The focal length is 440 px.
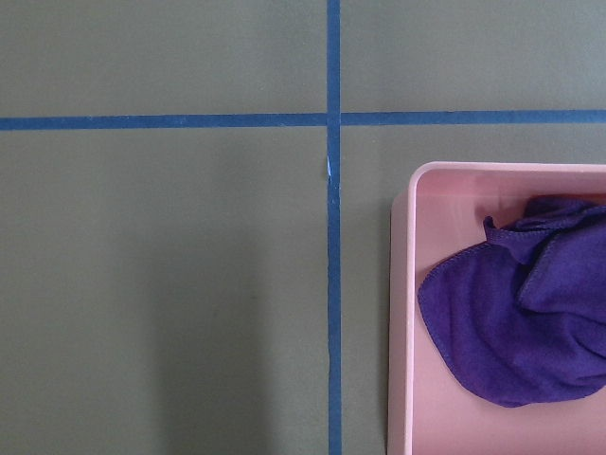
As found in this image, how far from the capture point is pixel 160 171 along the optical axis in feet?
1.14

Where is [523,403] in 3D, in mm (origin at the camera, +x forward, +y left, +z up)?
(320, -160, -130)

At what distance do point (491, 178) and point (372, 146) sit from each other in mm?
101

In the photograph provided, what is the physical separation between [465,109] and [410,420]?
0.23 metres

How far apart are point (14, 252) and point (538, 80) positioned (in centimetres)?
43.5

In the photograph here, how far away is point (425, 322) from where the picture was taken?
0.33 meters

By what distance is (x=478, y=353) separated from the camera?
1.054 ft

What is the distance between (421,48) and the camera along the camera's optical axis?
1.121 feet

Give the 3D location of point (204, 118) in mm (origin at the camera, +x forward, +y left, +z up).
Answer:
(345, 79, 85)

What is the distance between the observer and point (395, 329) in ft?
1.01

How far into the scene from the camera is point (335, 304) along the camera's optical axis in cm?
34.5

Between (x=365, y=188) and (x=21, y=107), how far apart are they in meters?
0.28

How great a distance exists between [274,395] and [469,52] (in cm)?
30.9

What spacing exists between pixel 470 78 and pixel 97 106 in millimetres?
294

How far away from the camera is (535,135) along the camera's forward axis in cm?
34.0

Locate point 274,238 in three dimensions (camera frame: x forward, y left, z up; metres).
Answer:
(0.345, 0.024, -0.010)

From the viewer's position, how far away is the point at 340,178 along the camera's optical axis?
34.4 centimetres

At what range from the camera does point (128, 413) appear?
0.35 m
